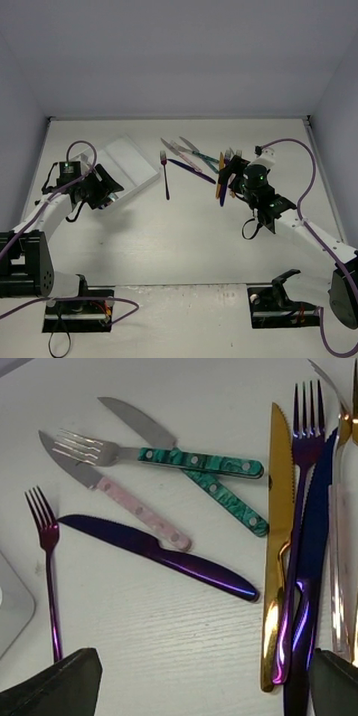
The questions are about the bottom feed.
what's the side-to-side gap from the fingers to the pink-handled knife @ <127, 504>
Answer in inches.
Left: 2.5 inches.
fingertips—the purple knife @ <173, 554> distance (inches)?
~7.9 inches.
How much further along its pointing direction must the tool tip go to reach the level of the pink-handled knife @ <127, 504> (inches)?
~8.6 inches.
